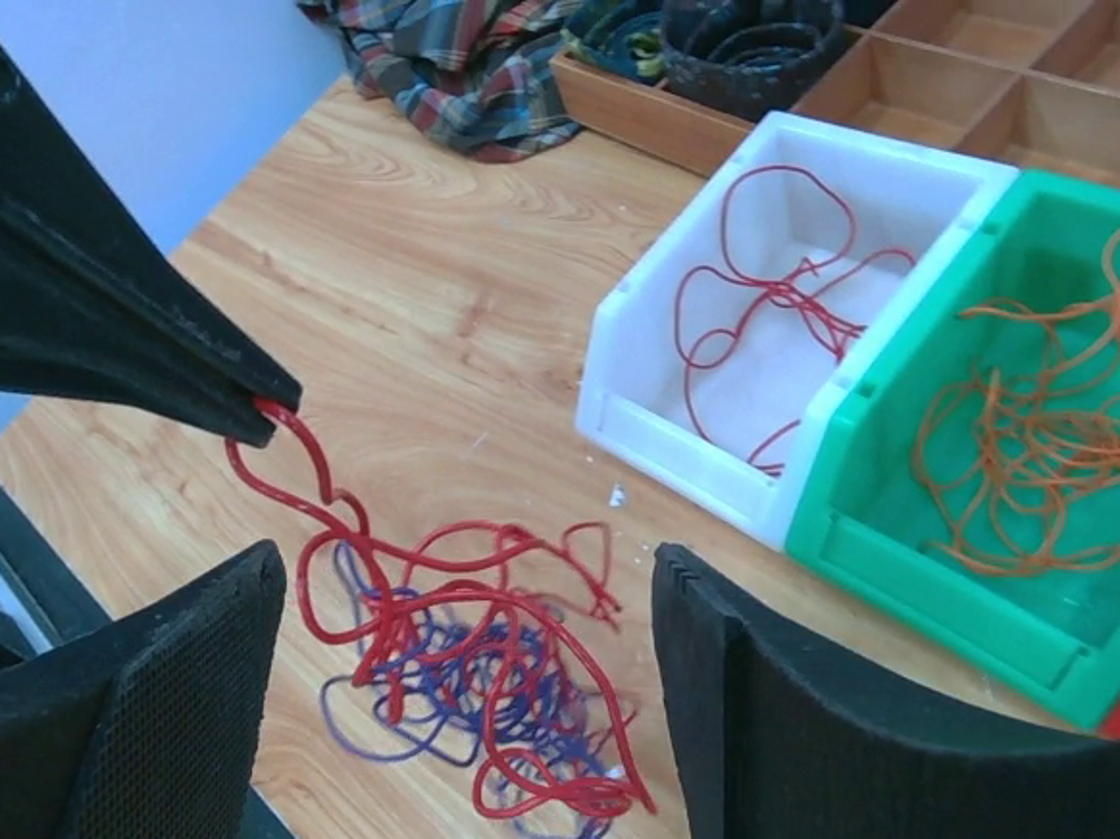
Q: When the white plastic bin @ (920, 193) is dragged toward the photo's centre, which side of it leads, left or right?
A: left
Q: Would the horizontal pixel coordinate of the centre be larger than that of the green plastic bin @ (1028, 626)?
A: no
